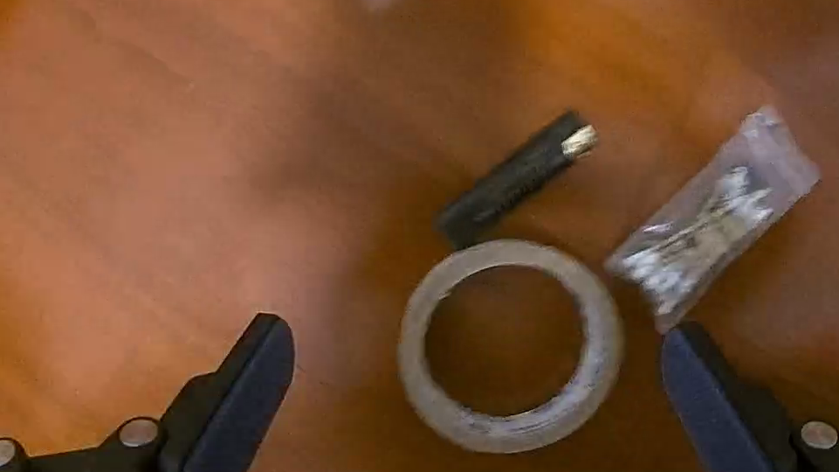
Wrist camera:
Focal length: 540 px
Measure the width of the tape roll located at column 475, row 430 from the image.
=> Approximately 10.9 cm.
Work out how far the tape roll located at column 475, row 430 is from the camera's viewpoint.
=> Maybe 24.6 cm.
